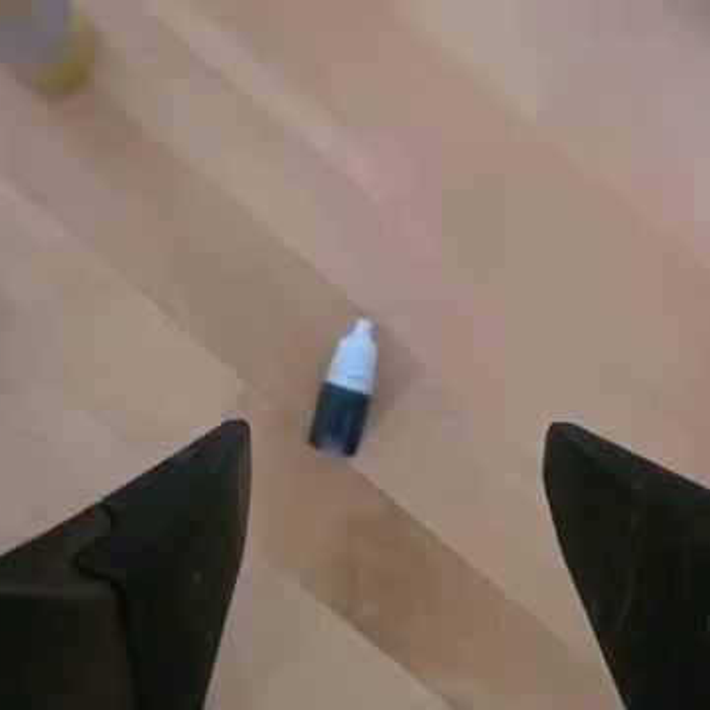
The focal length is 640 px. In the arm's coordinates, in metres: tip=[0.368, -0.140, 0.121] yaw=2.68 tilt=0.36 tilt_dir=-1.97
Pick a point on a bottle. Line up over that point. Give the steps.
Bottle: pixel (340, 415)
Going straight down, the gripper lands at: (383, 407)
Gap right in the picture ≈ -0.015 m
Gap up in the picture ≈ -0.001 m
Picture right, in the arm's axes = (cos(yaw), sin(yaw)) = (cos(2.68), sin(2.68)) = (-0.895, 0.445)
Picture up, in the arm's axes = (-sin(yaw), cos(yaw)) = (-0.445, -0.895)
Move = gap right × picture right + gap up × picture up = -0.015 × (-0.895, 0.445) + (-0.001) × (-0.445, -0.895) = (0.014, -0.006) m
Goal = tip + move = (0.368, -0.140) + (0.014, -0.006) = (0.382, -0.146) m
Distance to move = √(0.014² + (-0.006)²) = 0.015 m
Already lined up (within 0.02 m)? 0.015 < 0.02, so yes
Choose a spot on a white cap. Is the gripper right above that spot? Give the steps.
White cap: pixel (354, 363)
Going straight down, the gripper lands at: (383, 407)
Gap right in the picture ≈ -0.010 m
Gap up in the picture ≈ 0.016 m
Picture right, in the arm's axes = (cos(yaw), sin(yaw)) = (cos(2.68), sin(2.68)) = (-0.895, 0.445)
Picture up, in the arm's axes = (-sin(yaw), cos(yaw)) = (-0.445, -0.895)
Move = gap right × picture right + gap up × picture up = -0.010 × (-0.895, 0.445) + 0.016 × (-0.445, -0.895) = (0.002, -0.019) m
Goal = tip + move = (0.368, -0.140) + (0.002, -0.019) = (0.370, -0.159) m
Distance to move = √(0.002² + (-0.019)²) = 0.019 m
Lined up (within 0.02 m)? 0.019 < 0.02, so yes
